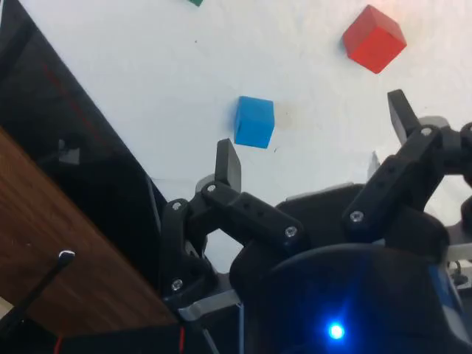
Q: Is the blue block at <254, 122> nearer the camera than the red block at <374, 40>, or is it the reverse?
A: The red block.
